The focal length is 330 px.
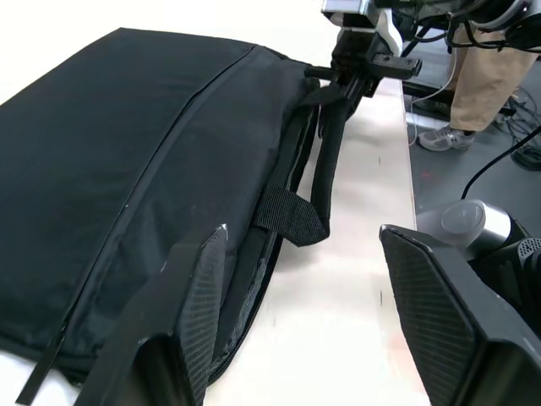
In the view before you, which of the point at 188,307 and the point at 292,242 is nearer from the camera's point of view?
the point at 188,307

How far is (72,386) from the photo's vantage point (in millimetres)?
177

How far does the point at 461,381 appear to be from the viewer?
60 mm

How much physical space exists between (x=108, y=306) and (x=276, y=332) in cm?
9.8

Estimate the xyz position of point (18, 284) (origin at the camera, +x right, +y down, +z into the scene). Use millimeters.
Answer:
(-144, 49, 189)

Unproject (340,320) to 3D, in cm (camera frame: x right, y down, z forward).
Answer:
(4.4, 7.7, 21.1)

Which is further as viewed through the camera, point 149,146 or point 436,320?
point 149,146

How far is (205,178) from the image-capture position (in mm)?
237

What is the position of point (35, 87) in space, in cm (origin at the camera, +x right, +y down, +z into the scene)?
(-23.4, -11.1, 33.1)

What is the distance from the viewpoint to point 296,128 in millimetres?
297

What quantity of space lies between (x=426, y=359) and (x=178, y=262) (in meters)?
0.058

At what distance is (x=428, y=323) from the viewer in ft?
0.235

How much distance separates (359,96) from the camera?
1.001ft

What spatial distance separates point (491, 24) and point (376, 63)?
5.51 inches

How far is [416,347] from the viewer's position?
7.7cm

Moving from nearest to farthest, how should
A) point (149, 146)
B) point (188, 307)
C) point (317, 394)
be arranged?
point (188, 307), point (317, 394), point (149, 146)

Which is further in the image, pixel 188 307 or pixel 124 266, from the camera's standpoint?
pixel 124 266

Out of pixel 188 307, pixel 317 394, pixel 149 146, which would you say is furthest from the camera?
pixel 149 146

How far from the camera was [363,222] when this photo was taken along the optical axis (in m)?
0.260

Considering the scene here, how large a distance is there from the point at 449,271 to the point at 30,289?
212mm

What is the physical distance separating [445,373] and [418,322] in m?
0.012

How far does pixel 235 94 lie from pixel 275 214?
0.423 ft

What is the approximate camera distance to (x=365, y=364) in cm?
19.5
